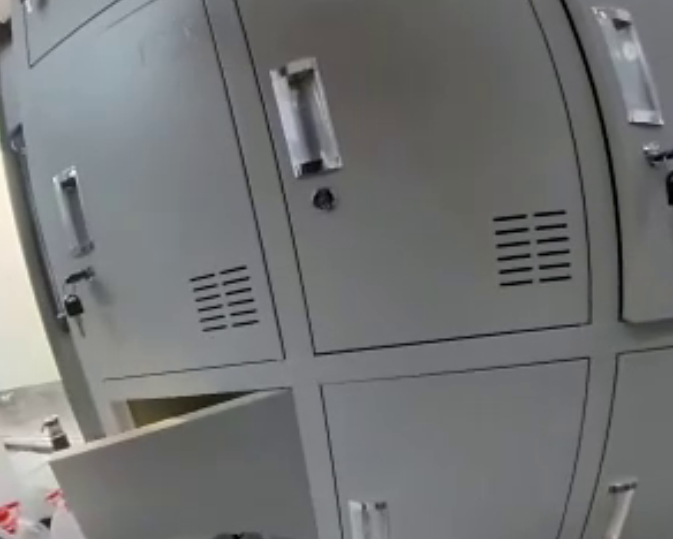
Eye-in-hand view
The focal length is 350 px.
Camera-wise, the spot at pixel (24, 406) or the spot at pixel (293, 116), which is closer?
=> The spot at pixel (293, 116).
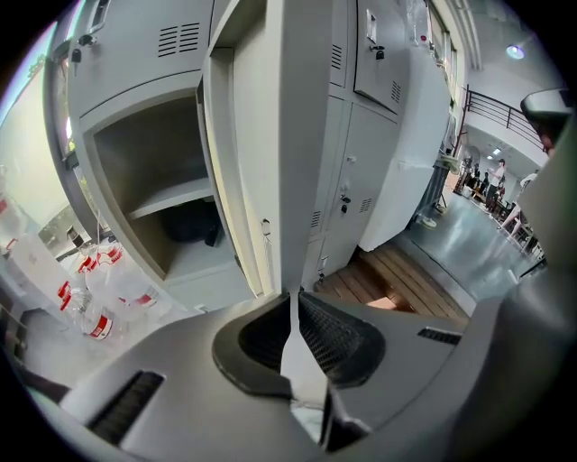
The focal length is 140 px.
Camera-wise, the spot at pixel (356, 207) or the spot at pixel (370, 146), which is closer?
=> The spot at pixel (370, 146).
